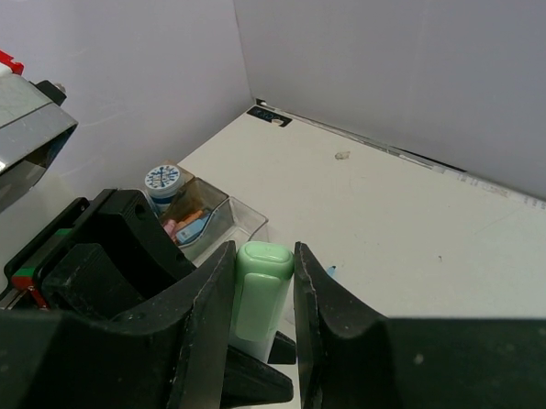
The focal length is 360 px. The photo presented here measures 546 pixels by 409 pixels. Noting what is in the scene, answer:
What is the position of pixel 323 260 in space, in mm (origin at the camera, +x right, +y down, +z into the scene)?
(75, 84, 533)

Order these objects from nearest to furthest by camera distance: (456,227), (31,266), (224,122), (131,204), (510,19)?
1. (31,266)
2. (131,204)
3. (510,19)
4. (456,227)
5. (224,122)

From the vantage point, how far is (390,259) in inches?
20.57

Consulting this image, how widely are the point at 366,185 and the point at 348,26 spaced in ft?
0.894

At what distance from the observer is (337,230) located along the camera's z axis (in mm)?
569

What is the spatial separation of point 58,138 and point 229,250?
6.7 cm

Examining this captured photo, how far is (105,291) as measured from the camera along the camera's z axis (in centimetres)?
13.3

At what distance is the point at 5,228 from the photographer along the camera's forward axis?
12.5cm

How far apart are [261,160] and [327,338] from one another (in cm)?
66.7

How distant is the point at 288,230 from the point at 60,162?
390mm

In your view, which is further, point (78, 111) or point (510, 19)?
point (78, 111)

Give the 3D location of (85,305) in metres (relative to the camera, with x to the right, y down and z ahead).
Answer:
(-0.065, 0.035, 0.124)

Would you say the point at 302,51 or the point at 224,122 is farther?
the point at 224,122

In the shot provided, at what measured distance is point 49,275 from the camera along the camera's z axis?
12.2 centimetres

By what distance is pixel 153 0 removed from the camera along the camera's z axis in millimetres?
600

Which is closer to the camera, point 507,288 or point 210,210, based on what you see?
point 507,288

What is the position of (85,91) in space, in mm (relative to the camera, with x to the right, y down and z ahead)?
(-298, -181, 578)

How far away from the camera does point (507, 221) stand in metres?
0.541

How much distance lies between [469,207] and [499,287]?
14.4 cm

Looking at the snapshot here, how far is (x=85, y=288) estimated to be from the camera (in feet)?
0.413

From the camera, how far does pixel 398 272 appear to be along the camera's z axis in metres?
0.506

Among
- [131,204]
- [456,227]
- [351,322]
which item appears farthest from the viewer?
[456,227]

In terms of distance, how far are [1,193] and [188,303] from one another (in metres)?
0.072
